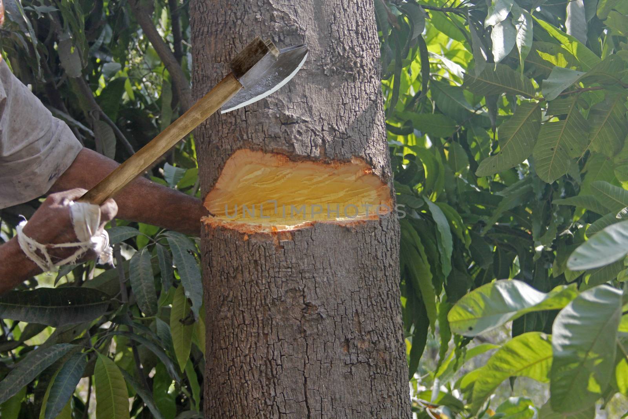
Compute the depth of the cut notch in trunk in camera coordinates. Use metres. about 1.36 m
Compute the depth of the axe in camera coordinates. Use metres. about 1.20 m
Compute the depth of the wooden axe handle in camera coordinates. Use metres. about 1.21 m
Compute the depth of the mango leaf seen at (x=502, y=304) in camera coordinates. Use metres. about 0.99 m
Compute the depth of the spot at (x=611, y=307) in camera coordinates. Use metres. about 0.93 m
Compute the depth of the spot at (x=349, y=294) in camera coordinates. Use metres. about 1.30 m
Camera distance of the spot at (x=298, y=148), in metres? about 1.31 m
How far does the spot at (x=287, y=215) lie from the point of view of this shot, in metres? about 1.36 m
